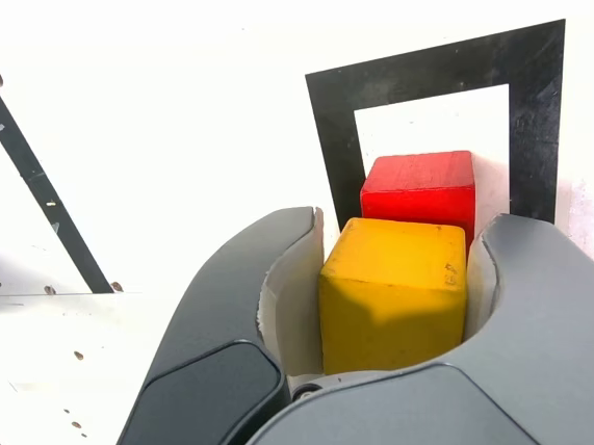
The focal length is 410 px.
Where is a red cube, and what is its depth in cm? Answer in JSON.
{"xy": [414, 187], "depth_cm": 14.5}
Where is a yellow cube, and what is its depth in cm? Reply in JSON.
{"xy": [393, 276], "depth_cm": 11.0}
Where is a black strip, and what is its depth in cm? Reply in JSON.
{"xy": [523, 57], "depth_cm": 14.8}
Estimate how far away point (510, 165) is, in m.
0.169
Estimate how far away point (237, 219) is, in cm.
21.9
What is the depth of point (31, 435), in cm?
43.9
